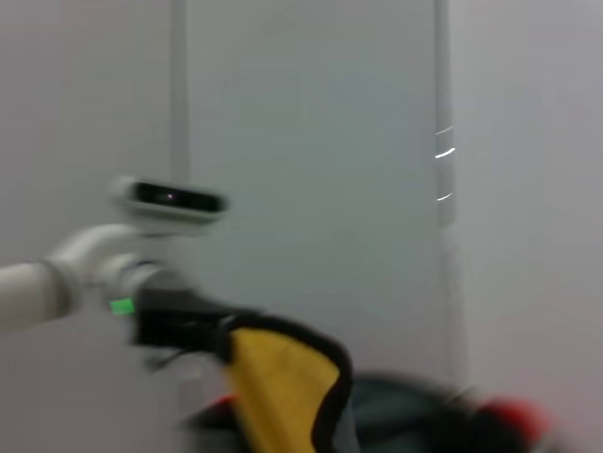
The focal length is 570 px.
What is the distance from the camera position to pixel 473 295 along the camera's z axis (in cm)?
81.7

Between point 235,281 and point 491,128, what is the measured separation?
40.7cm

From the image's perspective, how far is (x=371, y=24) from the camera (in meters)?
0.81

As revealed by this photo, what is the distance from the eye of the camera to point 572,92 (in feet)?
2.18

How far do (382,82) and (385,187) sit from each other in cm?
14.7

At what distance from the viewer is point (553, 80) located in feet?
2.26

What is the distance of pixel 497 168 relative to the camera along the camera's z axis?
0.78 metres

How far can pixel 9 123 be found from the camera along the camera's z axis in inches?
27.99

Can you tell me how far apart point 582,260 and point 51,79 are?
0.67 m

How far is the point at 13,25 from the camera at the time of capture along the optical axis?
0.70 m

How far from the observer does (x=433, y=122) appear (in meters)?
0.81

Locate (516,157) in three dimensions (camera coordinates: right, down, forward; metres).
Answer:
(0.272, -0.092, 0.747)

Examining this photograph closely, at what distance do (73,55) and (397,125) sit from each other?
43.4 centimetres

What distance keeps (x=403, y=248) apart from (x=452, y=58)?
0.929 ft

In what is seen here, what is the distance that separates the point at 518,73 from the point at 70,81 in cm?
56.8

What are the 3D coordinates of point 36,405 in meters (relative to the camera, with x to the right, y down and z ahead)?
(-0.333, 0.217, 0.706)

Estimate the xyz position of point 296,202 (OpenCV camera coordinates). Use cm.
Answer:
(-1.6, -3.5, 78.1)

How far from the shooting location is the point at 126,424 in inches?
28.73
